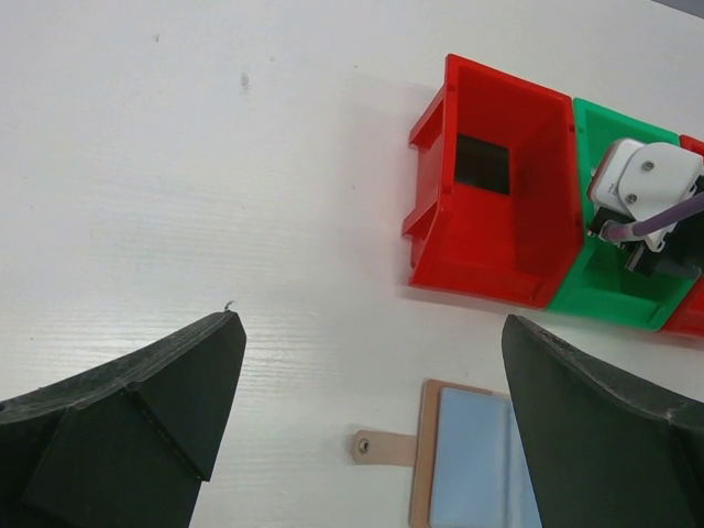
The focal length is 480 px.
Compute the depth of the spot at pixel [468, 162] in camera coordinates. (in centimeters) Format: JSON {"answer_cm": 43.6}
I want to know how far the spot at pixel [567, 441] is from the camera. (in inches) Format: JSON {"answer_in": 3.6}
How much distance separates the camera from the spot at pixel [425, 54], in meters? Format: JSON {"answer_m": 0.468}
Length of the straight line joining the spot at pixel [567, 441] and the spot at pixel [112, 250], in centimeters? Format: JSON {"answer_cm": 31.6}
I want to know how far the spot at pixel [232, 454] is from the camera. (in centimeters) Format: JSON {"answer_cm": 31.0}
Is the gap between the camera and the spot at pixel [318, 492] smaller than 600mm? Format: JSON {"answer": true}
